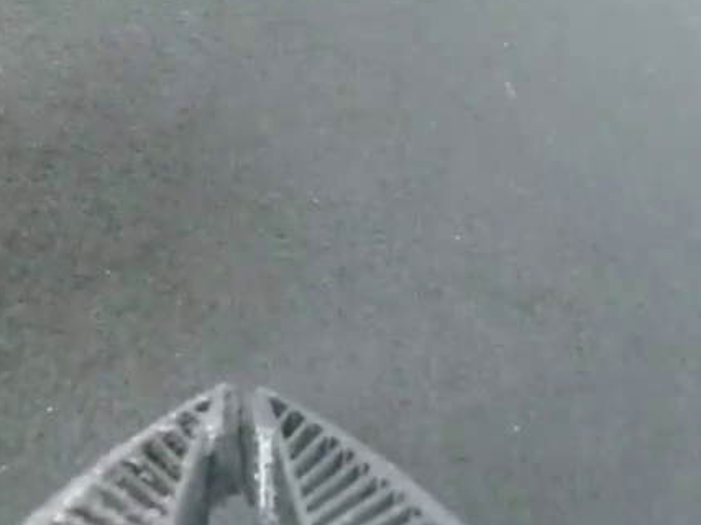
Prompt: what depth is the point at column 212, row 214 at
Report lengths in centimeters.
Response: 22.2

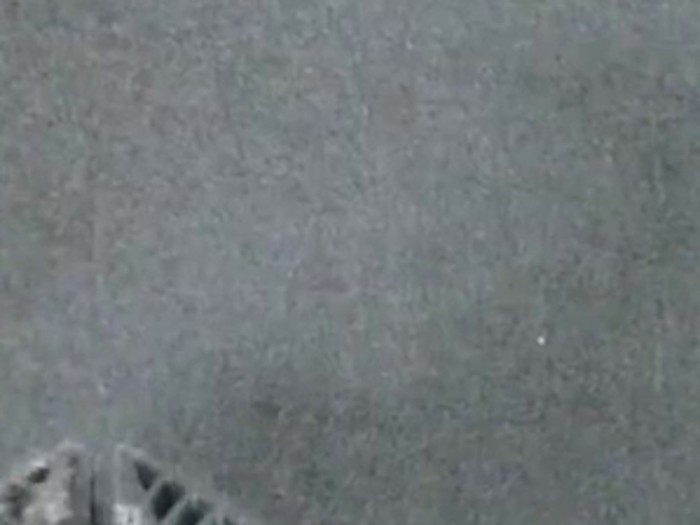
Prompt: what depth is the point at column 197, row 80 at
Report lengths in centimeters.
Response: 18.6

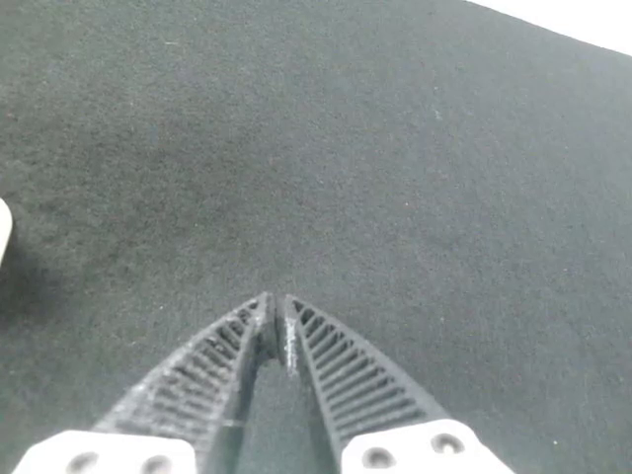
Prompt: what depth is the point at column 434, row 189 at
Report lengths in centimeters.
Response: 26.9

